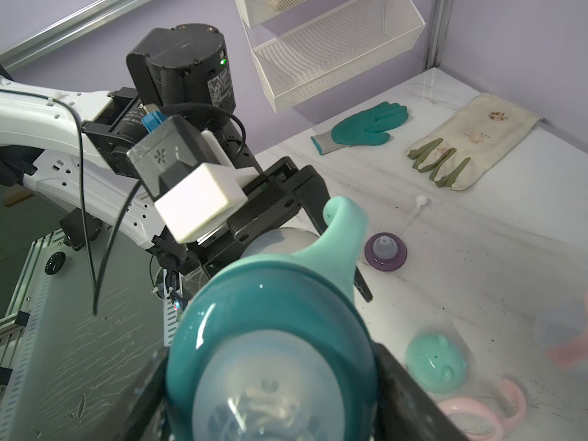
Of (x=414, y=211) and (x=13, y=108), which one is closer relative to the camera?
(x=13, y=108)

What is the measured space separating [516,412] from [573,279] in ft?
0.646

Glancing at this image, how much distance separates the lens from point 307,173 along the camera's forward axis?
174mm

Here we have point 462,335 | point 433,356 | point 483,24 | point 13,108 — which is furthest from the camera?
point 483,24

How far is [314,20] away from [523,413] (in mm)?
690

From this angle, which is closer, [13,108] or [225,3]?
[13,108]

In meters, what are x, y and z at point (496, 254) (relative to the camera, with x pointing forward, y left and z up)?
(0.454, -0.320, -0.049)

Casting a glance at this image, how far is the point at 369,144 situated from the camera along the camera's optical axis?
637 mm

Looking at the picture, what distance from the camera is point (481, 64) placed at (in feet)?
2.159

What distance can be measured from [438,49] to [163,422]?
0.935 metres

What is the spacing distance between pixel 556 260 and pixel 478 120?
303 millimetres

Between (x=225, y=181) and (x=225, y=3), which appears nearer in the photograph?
(x=225, y=181)

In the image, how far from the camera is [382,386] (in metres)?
0.076

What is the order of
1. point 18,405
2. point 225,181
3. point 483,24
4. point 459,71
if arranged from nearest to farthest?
1. point 225,181
2. point 18,405
3. point 483,24
4. point 459,71

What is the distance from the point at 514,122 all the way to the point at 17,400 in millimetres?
1141

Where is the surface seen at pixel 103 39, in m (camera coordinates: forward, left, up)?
(0.462, 0.374, 0.330)

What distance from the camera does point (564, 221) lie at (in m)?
0.461

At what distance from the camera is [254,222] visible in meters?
0.173

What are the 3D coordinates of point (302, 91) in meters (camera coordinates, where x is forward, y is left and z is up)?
(0.538, -0.015, 0.250)

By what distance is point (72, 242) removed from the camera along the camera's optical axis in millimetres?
652

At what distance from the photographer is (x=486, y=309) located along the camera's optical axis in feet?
1.370

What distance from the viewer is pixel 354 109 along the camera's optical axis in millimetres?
732

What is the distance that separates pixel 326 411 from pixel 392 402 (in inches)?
0.71
